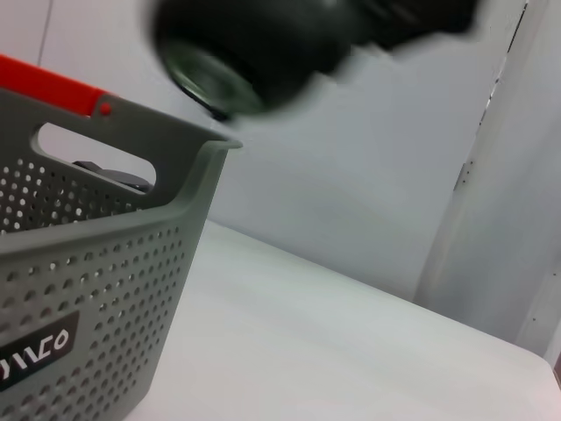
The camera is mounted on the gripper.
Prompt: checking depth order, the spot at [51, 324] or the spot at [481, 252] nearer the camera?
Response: spot at [51, 324]

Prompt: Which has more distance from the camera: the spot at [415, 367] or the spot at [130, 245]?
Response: spot at [415, 367]

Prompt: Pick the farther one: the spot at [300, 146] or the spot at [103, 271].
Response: spot at [300, 146]

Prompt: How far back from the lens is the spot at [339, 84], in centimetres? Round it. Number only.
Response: 83

